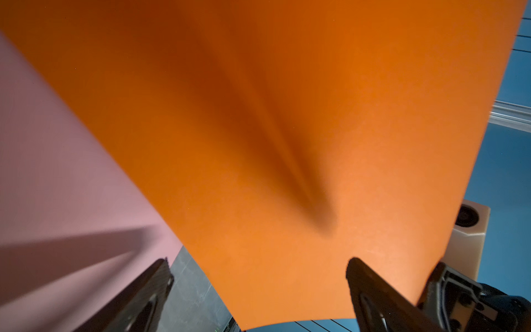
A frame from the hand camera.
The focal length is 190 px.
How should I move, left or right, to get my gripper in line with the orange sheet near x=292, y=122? Compared with the jaws, the orange sheet near x=292, y=122 is off to the right.
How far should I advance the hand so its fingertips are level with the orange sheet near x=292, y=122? The forward offset of the orange sheet near x=292, y=122 from the gripper's fingertips along the gripper's pointing direction is 0.021 metres.
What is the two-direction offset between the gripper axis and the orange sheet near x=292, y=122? To line the gripper up with the orange sheet near x=292, y=122 in its own frame, it should move 0.015 metres right and 0.065 metres up.
